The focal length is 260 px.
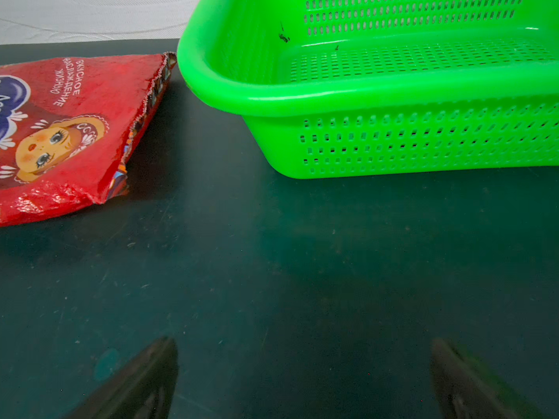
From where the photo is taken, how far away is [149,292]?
182mm

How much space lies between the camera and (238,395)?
0.143 m

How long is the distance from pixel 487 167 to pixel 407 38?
204 mm

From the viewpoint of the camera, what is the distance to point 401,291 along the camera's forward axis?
0.162 m

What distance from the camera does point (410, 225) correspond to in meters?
0.185

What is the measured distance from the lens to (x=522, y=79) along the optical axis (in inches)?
4.85

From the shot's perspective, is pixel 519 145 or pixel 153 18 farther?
pixel 153 18

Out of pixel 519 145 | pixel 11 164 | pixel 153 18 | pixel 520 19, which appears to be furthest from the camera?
pixel 153 18

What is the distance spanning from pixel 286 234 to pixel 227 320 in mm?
66

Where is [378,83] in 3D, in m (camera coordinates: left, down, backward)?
(-0.052, -0.062, -0.135)

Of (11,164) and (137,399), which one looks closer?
(137,399)

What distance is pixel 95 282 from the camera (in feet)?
0.626

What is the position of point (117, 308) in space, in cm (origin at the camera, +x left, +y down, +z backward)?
(10.4, 5.9, -17.9)

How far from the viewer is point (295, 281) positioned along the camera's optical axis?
0.571 feet

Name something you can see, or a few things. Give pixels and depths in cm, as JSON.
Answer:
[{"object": "basket", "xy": [444, 92], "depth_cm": 13.1}]

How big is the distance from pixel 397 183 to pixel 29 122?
12.88 inches

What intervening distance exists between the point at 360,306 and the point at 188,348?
0.345 feet

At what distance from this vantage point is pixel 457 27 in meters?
0.301
